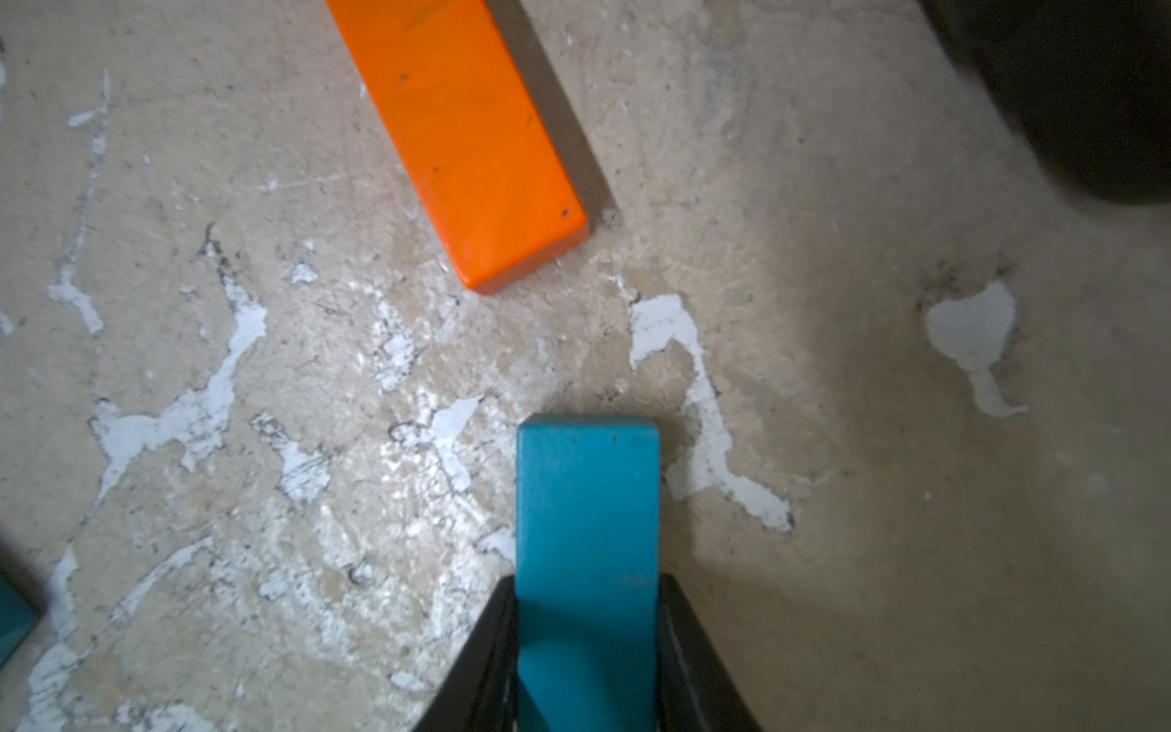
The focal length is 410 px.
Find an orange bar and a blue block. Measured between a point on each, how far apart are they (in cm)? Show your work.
Orange bar: pixel (429, 52), depth ≈ 8.2 cm
Blue block: pixel (587, 461), depth ≈ 8.4 cm
Gap in the image plane ≈ 8.3 cm
Depth gap = 8.4 − 8.2 = 0.2 cm
Distance = √(gap in the image plane² + depth gap²) = √(8.3² + 0.2²) = 8.3 cm
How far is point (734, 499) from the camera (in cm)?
9.9
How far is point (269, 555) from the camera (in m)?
0.101
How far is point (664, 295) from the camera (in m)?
0.097
